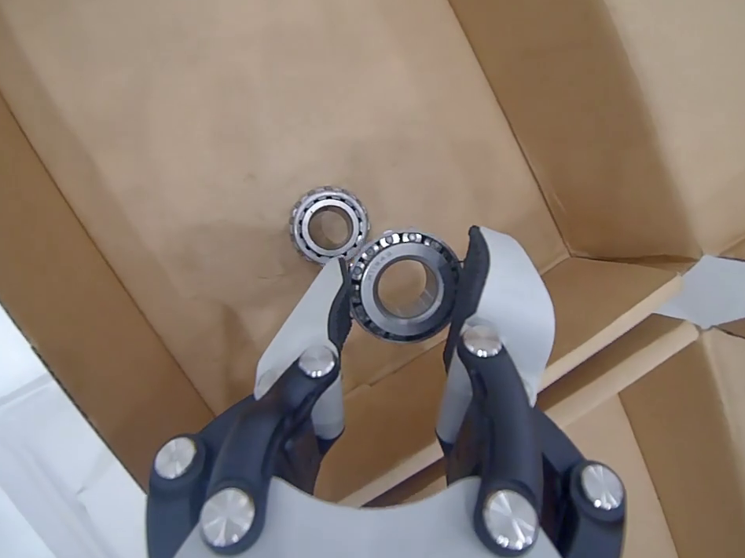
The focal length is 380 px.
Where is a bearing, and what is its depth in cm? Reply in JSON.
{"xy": [404, 329], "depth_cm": 12.2}
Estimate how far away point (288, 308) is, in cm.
18.0
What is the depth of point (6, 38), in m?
0.150
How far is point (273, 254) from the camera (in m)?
0.176
